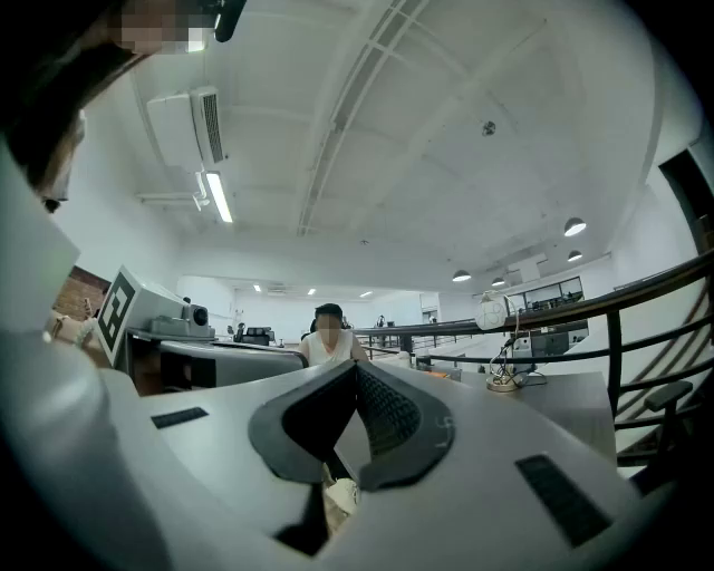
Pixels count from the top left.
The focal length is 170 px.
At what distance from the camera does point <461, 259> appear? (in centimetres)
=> The camera is separated from point <461, 259> by 514.7 centimetres.
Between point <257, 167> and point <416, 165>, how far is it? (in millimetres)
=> The real-world distance between point <416, 165> and point <257, 167> is approximately 2615 millimetres.
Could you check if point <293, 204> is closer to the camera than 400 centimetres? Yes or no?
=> Yes.
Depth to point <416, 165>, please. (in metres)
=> Point <416, 165> sits 2.427 metres from the camera.
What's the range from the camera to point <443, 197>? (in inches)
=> The distance from the camera to point <443, 197> is 121.0 inches.
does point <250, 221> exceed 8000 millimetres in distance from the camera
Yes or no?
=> No.
